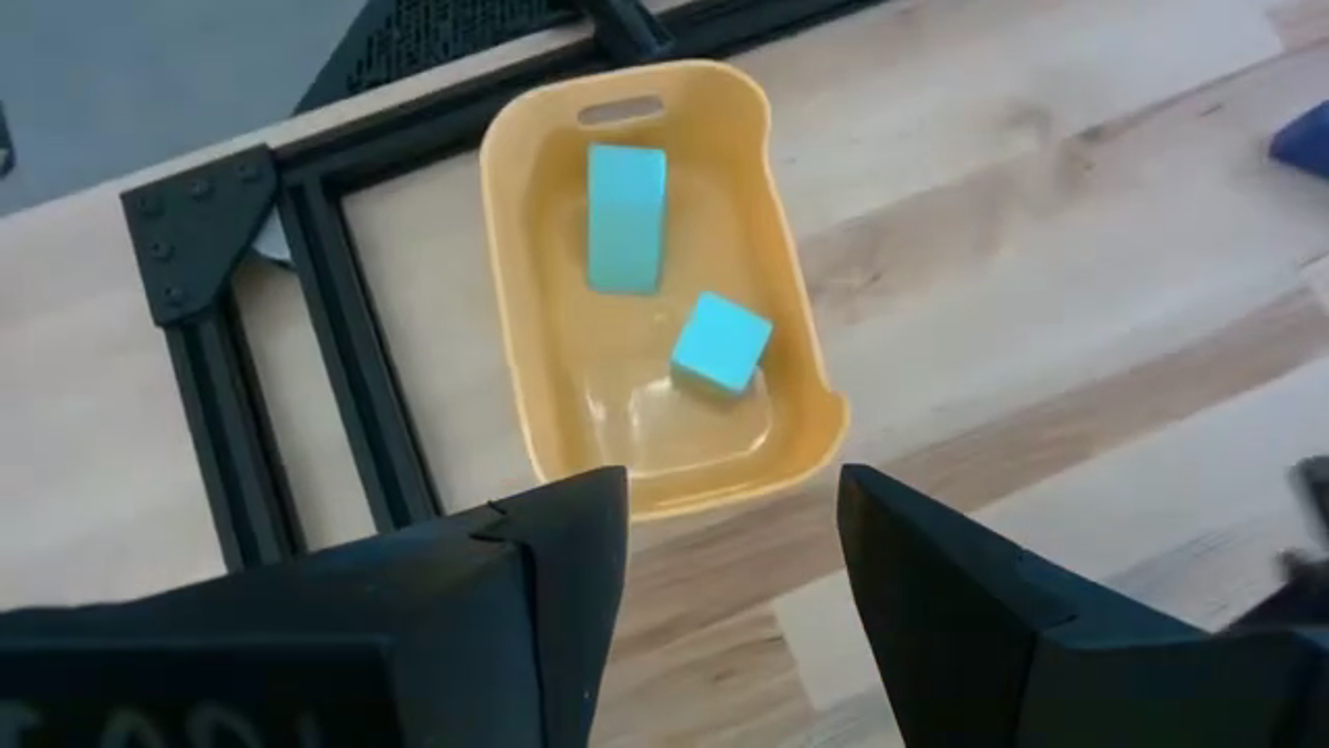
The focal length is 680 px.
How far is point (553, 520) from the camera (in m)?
0.075
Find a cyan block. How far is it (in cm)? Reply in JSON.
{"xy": [626, 169], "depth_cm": 25.6}
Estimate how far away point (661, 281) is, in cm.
28.2
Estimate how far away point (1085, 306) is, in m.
0.285
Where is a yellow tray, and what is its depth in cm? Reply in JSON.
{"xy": [709, 449], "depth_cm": 26.8}
